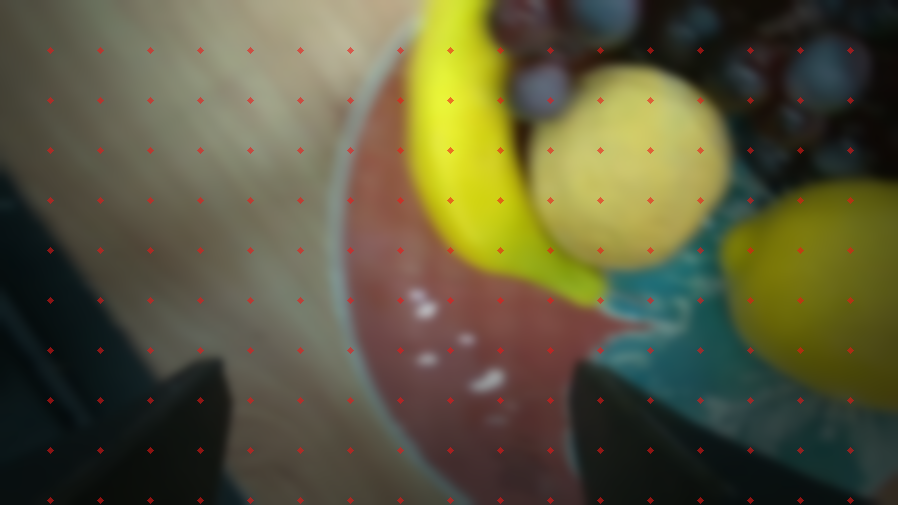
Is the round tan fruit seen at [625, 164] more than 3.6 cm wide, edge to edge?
yes
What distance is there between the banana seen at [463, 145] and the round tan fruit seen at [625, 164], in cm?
4.8
